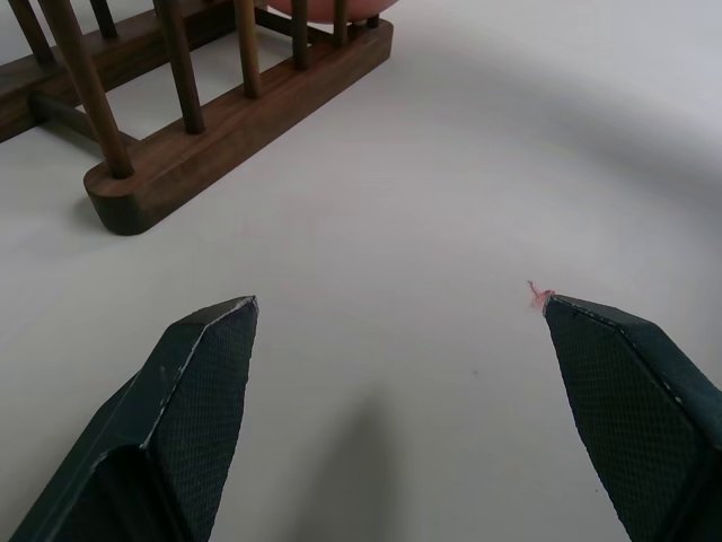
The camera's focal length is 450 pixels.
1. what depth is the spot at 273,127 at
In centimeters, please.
21
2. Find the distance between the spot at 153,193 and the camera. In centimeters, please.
17
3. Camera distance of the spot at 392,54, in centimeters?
29
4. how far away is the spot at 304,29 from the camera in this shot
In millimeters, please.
214
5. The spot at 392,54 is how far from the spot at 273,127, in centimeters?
12
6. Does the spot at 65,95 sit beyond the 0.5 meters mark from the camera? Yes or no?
no
